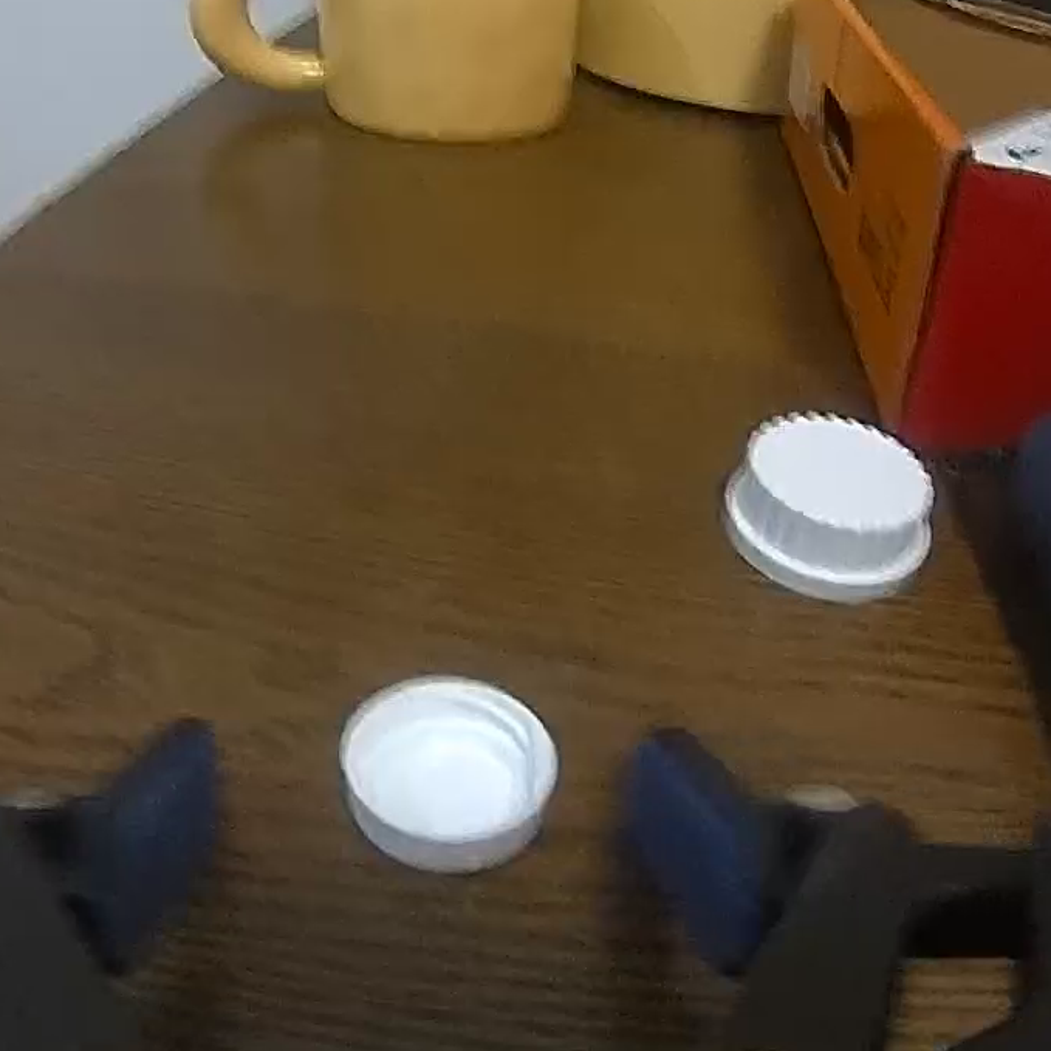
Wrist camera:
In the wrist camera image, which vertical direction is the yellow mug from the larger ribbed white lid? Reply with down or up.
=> Up
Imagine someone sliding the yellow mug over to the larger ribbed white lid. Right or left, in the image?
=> Right
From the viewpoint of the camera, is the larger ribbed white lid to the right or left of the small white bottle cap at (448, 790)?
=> Right
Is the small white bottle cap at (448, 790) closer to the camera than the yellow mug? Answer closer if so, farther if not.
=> Closer
